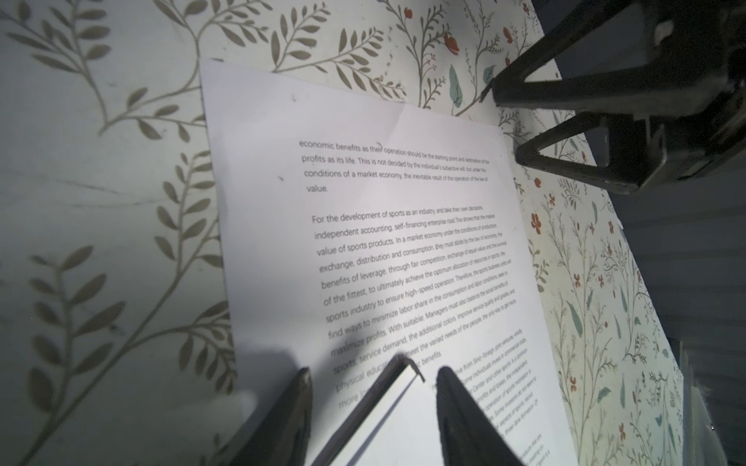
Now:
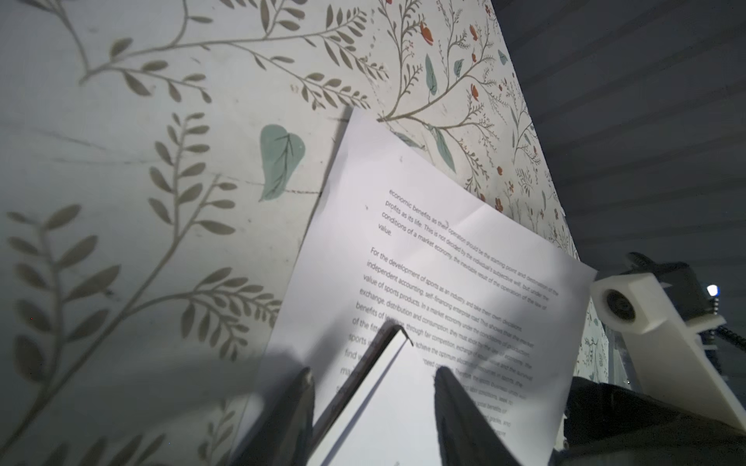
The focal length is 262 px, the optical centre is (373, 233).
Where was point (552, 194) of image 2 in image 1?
[606, 205]
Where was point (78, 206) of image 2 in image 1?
[91, 247]
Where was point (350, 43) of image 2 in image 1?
[364, 65]
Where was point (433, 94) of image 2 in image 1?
[457, 107]
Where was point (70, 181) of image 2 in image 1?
[85, 224]
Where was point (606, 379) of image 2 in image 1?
[680, 421]
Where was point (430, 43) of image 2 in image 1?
[455, 53]
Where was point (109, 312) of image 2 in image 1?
[113, 346]
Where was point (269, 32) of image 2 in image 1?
[279, 65]
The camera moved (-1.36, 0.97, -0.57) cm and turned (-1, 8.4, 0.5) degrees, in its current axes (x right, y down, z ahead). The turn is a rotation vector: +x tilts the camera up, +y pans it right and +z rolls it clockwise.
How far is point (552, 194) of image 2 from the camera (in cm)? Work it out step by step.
Same point in image 1: (606, 205)
Lens distortion: small
With the camera's turn undone = (606, 205) rotated by (1, -8.4, -0.5) degrees = (545, 202)
Shift in y = 202 - 194 = 8 px, too small to triangulate
Depth ≈ 38.0 cm
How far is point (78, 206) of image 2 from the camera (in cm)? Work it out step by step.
Same point in image 1: (91, 247)
Lens distortion: small
With the camera's turn undone = (91, 247) rotated by (1, -8.4, -0.5) degrees = (-8, 248)
Shift in x = -8 - 78 = -86 px
Pixels from centre = -8 - 373 = -381 px
Depth = (focal length · move right - pixels from centre · move ahead) / shift = (262 · (-1.36) - (-381) · (-0.57)) / (-86) = (-356.32 - 217.17) / (-86) = -573.49 / (-86) = 6.7 cm
